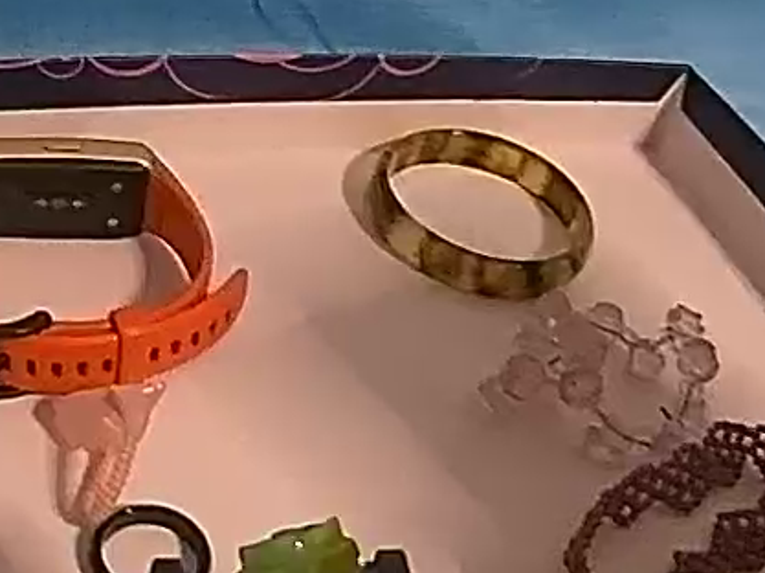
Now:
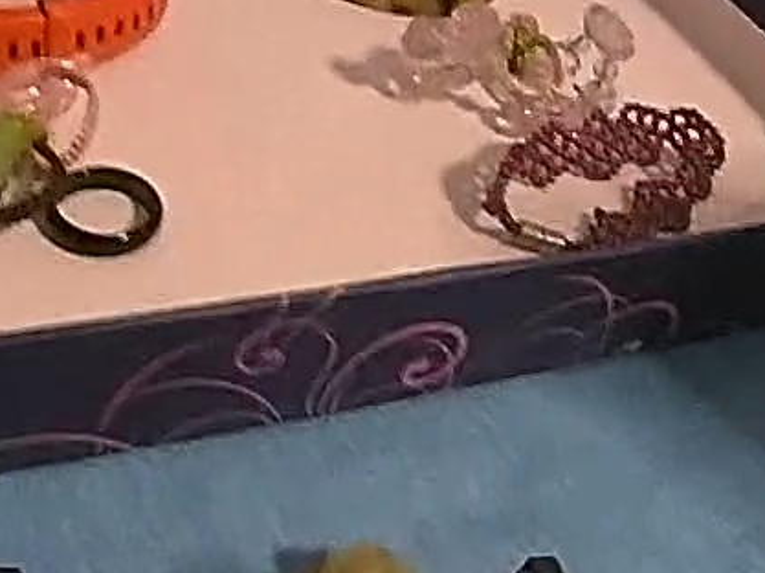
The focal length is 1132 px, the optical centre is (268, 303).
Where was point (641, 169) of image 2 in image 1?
[723, 496]
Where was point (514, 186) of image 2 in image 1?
[597, 533]
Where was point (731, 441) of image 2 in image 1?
out of view
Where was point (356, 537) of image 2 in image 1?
out of view
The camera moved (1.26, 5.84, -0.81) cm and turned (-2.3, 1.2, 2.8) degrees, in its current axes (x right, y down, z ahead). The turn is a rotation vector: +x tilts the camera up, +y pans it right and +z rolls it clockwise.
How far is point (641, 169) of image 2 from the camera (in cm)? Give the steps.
Match in image 1: (723, 496)
Lens distortion: too large to triangulate
Estimated depth ≈ 25.1 cm
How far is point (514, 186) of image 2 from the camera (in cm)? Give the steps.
Match in image 1: (597, 533)
Lens distortion: too large to triangulate
Estimated depth ≈ 23.9 cm
